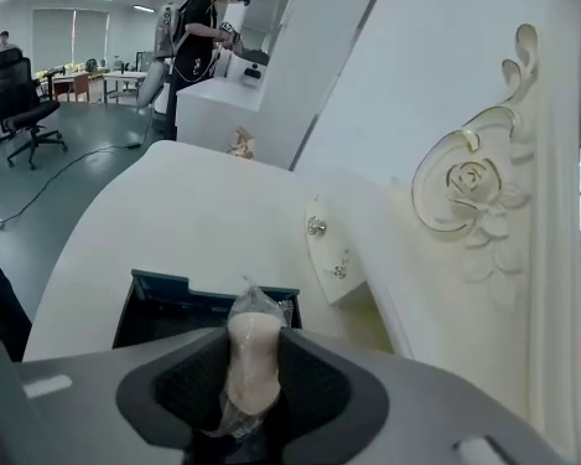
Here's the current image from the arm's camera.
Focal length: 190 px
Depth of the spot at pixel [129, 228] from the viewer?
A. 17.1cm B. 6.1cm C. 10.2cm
A.
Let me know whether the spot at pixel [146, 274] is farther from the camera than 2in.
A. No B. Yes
B.
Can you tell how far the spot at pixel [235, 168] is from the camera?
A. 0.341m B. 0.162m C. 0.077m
A.
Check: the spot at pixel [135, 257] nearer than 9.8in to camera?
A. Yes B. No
A.
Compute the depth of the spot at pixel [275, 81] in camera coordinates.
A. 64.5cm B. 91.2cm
A.
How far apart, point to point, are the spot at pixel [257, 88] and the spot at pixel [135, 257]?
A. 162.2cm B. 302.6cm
A.
